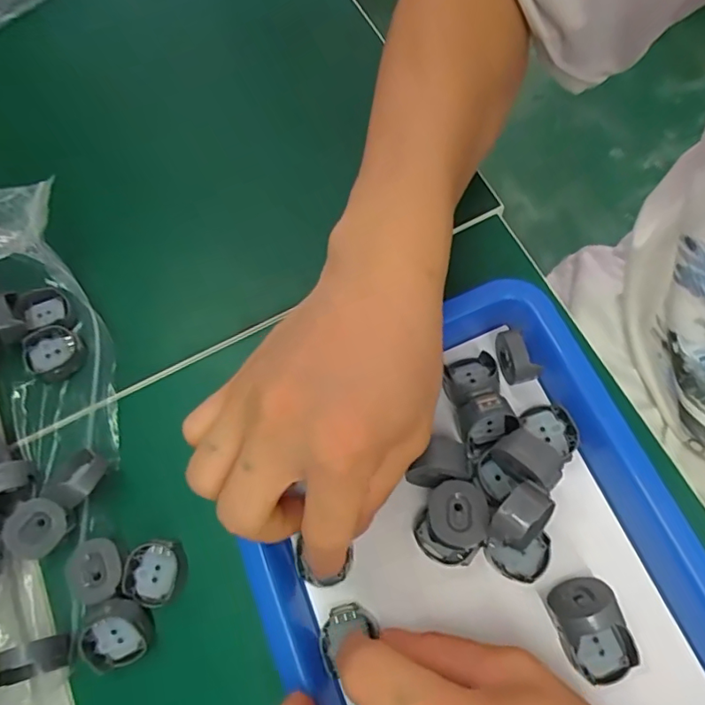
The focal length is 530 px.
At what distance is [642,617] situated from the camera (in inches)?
9.11

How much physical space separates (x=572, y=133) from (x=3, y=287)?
109.0cm

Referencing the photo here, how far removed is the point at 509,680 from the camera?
0.18 meters

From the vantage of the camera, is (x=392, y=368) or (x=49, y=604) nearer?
(x=392, y=368)

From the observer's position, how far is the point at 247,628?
0.25m

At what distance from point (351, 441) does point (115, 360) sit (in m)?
0.16

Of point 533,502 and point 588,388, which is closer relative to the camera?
point 533,502

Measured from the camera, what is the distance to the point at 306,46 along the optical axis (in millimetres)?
378

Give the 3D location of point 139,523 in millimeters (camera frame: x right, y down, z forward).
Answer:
(-105, 85, 263)

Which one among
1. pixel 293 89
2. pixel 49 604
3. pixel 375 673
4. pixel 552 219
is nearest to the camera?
pixel 375 673

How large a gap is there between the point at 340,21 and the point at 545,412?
303 mm

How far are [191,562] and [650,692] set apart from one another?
20.6cm

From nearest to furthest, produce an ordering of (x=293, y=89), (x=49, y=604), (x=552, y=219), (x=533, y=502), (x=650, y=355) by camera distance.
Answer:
(x=533, y=502)
(x=49, y=604)
(x=650, y=355)
(x=293, y=89)
(x=552, y=219)

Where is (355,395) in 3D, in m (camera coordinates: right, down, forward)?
(0.001, 0.015, 0.186)

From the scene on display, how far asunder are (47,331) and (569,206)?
1051 millimetres

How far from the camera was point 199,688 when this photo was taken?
0.24m

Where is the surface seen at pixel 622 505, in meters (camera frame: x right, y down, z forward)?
(0.126, 0.072, 0.250)

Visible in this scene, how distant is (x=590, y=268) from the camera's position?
389mm

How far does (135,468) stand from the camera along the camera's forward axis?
0.901 ft

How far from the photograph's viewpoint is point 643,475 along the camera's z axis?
0.828 ft

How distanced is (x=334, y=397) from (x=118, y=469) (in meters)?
0.15

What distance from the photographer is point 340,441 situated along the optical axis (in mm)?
181

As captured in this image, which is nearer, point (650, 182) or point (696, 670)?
point (696, 670)
